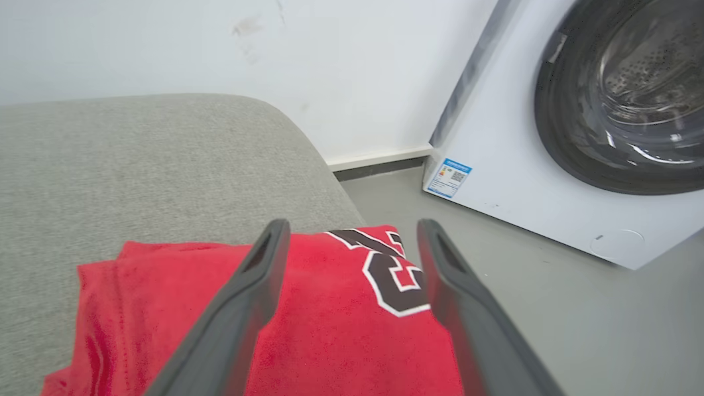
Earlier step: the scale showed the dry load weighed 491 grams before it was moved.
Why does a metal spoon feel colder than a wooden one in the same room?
Metal conducts heat away from your hand faster than wood does.
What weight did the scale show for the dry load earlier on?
491 grams
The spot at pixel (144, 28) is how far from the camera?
about 0.412 m
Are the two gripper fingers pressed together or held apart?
held apart
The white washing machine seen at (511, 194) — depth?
about 0.935 m
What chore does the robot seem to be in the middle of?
handling laundry
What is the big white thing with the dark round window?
washer
